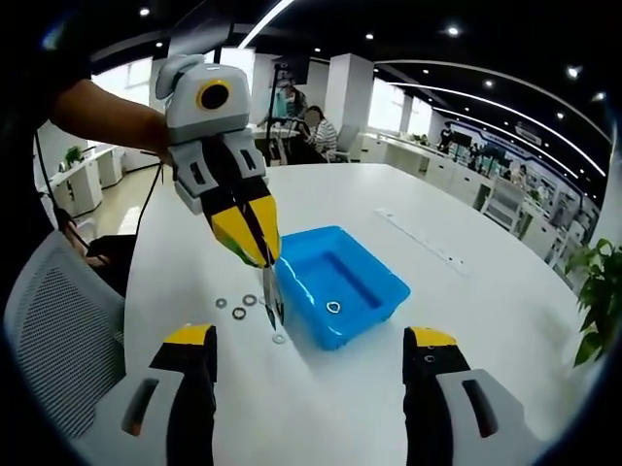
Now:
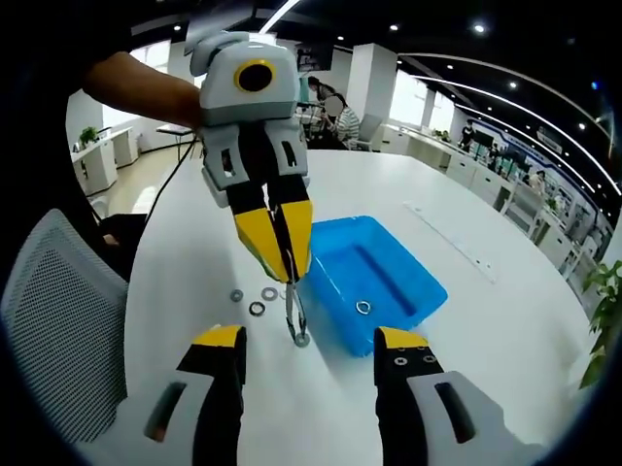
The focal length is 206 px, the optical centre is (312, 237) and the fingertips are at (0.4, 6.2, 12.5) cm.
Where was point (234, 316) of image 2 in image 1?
[219, 320]
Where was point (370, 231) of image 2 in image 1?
[338, 239]
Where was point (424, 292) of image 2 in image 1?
[388, 290]
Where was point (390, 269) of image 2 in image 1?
[357, 272]
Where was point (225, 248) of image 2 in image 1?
[210, 262]
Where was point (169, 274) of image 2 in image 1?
[162, 288]
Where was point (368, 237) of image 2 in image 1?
[337, 245]
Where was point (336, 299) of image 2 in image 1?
[308, 301]
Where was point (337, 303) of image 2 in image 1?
[309, 304]
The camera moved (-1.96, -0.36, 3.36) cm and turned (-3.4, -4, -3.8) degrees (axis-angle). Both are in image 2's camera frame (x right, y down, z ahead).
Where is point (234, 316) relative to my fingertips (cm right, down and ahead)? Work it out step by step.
Same point in image 1: (219, 320)
Lens distortion: too large to triangulate
Estimated depth ≈ 20.0 cm
Right of the camera ≈ -8.4 cm
Down from the camera ≈ 8.5 cm
Offset = (right, down, depth) - fingertips = (-8.4, 8.5, 20.0) - (0.4, 6.2, 12.5) = (-8.8, 2.3, 7.5) cm
If I closed now, would that point be between the fingertips? no
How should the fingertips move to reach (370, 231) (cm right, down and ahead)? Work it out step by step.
Same point in image 1: (338, 239)
Lens distortion: too large to triangulate
Estimated depth ≈ 29.5 cm
Right of the camera ≈ 8.6 cm
Down from the camera ≈ -0.9 cm
Offset = (right, down, depth) - fingertips = (8.6, -0.9, 29.5) - (0.4, 6.2, 12.5) = (8.2, -7.1, 17.0) cm
If I closed now, would that point be between the fingertips? no
